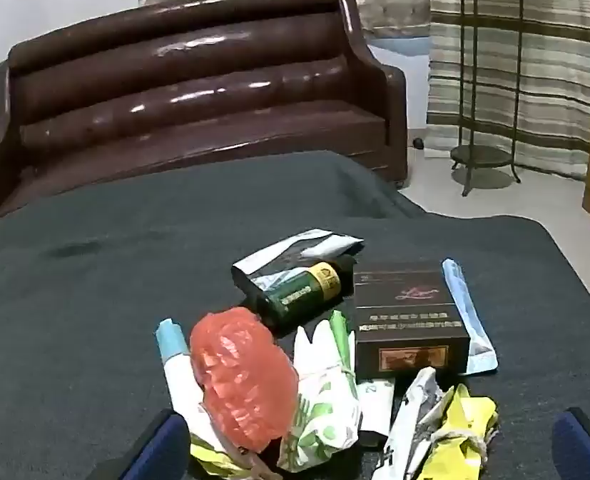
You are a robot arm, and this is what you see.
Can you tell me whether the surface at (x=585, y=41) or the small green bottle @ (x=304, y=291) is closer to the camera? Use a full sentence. Between the surface at (x=585, y=41) and the small green bottle @ (x=304, y=291), the lens is nearest to the small green bottle @ (x=304, y=291).
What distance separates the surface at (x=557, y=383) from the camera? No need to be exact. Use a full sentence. The photo places the surface at (x=557, y=383) at a depth of 7 inches.
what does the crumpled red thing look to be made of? It looks like thin plastic film.
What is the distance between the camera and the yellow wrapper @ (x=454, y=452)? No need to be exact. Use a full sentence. The camera is separated from the yellow wrapper @ (x=454, y=452) by 6 inches.
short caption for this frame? Assorted packaging on a dark cloth
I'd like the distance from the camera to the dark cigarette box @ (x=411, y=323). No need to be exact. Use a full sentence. Relative to the camera, the dark cigarette box @ (x=411, y=323) sits at a depth of 7 inches.
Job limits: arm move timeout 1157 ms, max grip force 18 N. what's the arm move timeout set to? The arm move timeout is 1157 ms.
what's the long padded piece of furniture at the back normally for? It's for people to sit on.
